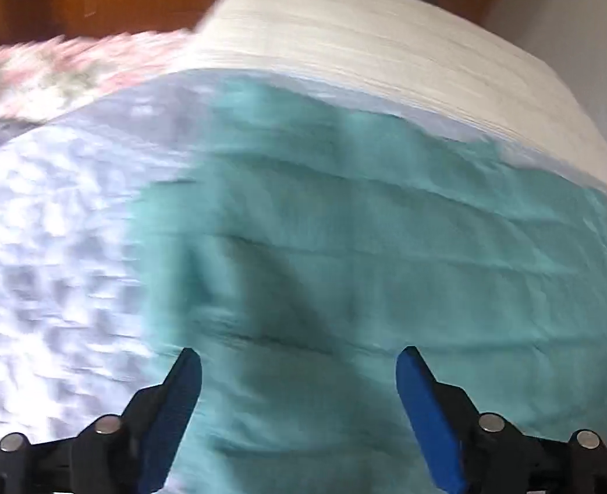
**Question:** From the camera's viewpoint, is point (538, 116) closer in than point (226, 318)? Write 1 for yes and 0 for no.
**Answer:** 0

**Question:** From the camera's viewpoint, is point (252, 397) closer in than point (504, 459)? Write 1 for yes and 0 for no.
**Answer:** 0

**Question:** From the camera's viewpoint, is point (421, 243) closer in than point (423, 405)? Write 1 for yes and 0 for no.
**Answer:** 0

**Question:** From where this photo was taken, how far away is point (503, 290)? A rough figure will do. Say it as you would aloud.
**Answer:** twenty-six centimetres

